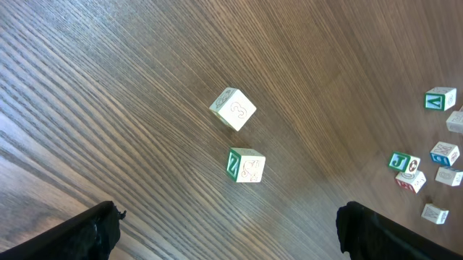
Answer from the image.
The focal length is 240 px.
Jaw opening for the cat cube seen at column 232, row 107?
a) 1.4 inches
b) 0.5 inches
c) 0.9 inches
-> a)
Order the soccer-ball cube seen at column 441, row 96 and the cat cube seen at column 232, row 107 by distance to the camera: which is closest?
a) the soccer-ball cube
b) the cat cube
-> b)
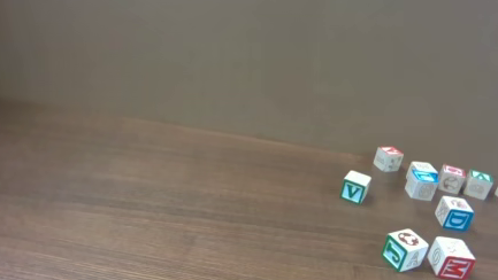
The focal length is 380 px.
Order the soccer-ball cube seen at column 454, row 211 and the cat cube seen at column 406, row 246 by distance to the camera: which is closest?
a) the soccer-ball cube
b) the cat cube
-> b)
